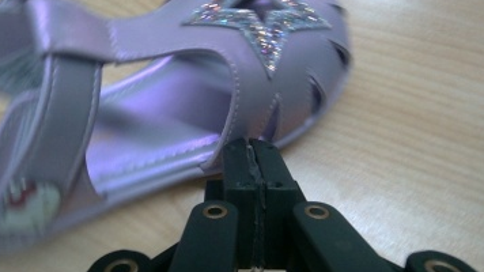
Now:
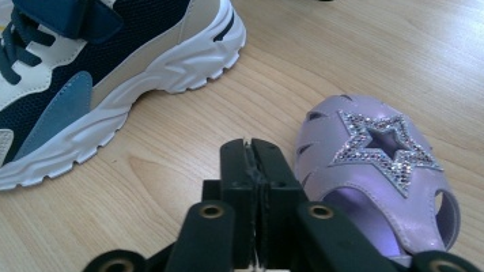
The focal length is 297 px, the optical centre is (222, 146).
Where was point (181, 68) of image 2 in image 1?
out of view
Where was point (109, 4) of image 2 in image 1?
out of view
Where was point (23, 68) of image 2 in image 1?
out of view
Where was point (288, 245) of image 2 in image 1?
on the gripper
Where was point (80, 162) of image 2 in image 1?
out of view
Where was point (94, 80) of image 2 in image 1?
out of view
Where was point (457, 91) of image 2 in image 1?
out of view
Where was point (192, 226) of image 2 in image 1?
on the gripper
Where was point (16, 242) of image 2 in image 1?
out of view
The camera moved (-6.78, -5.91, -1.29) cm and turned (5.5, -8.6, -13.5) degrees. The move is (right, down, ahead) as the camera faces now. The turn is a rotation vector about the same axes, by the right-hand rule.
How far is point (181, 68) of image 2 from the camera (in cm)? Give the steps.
In image 1: out of view, so can't triangulate
Depth ≈ 20.1 cm
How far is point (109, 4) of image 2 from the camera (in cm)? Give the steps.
In image 1: out of view, so can't triangulate
Depth ≈ 14.9 cm
